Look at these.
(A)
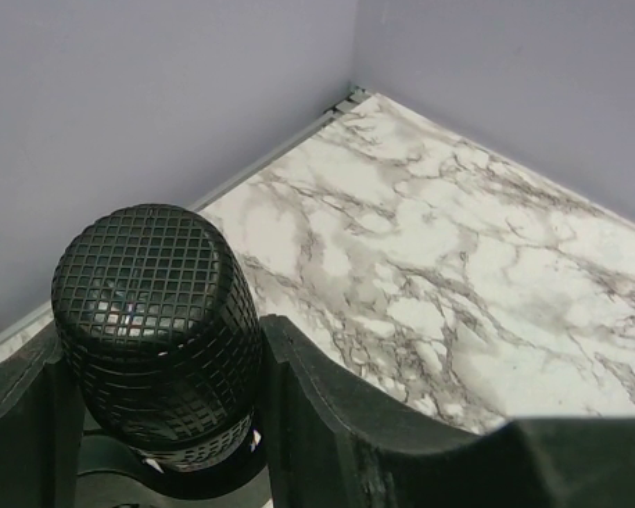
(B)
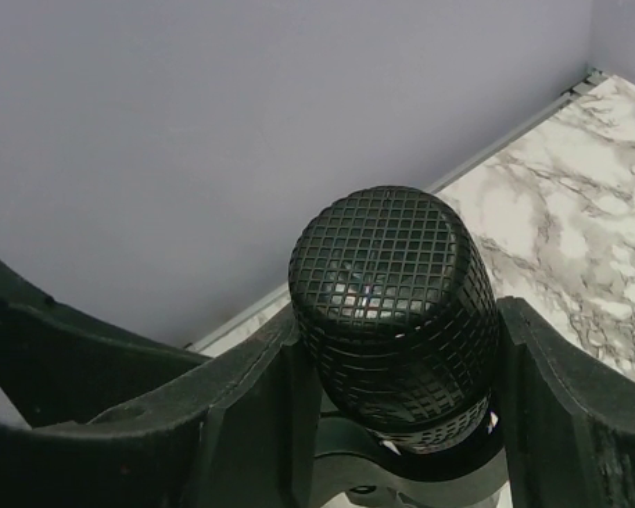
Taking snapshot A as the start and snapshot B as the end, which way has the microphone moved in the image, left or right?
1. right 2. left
1.
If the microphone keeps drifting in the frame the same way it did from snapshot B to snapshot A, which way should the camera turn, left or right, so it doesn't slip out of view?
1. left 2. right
1.
